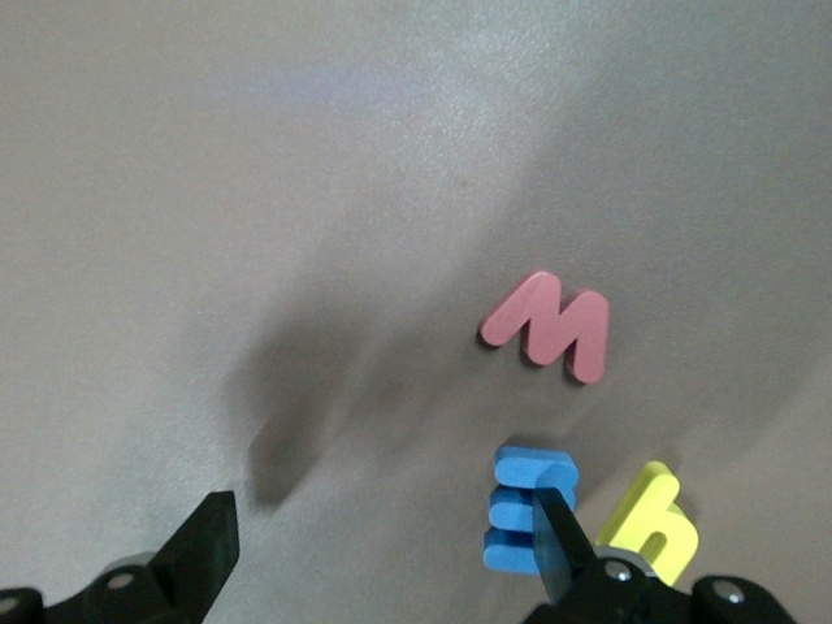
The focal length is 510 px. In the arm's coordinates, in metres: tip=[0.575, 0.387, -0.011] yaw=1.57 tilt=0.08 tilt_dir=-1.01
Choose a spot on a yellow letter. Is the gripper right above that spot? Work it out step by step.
Yellow letter: pixel (648, 525)
Spot straight below the gripper: (385, 497)
Error right in the picture: about 0.078 m
Error up in the picture: about 0.000 m
Picture right, in the arm's axes = (cos(yaw), sin(yaw)) = (cos(1.57), sin(1.57)) = (0.001, 1.000)
Picture up, in the arm's axes = (-sin(yaw), cos(yaw)) = (-1.000, 0.001)
Move = error right * picture right + error up * picture up = 0.078 * (0.001, 1.000) + 0.000 * (-1.000, 0.001) = (0.000, 0.078) m
Goal = tip + move = (0.575, 0.387) + (0.000, 0.078) = (0.575, 0.465) m
Distance to move = sqrt(0.000^2 + 0.078^2) = 0.078 m
Lined up (within 0.02 m)? 0.078 >= 0.02, so no
